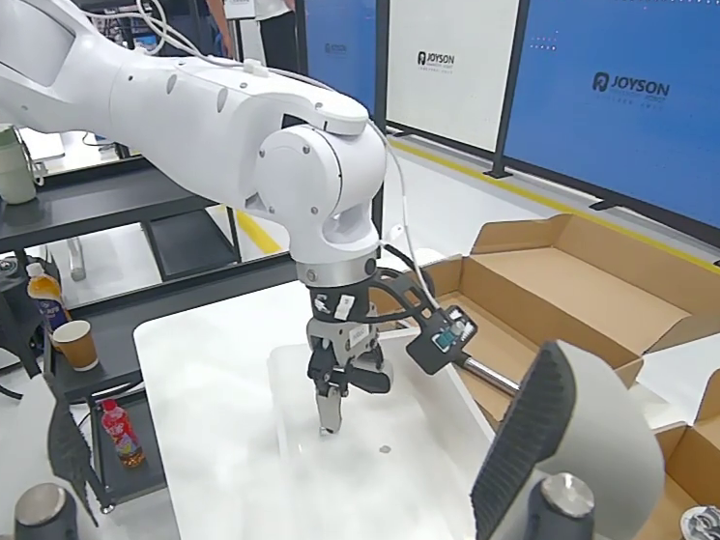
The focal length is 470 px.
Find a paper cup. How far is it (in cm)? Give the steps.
Location: (79, 346)
Edge pixels: (67, 323), (81, 371)
Apparent size = √((81 − 67)² + (371 − 323)²) = 50 px
Actual size ≈ 11.9 cm
Depth = focal length × actual size / apparent size = 470 × 11.9 / 50 = 111.9 cm
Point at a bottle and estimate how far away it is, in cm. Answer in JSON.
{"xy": [120, 432], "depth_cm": 118.0}
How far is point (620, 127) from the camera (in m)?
2.177
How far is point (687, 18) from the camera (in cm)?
178.5
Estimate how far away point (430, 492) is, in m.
0.464
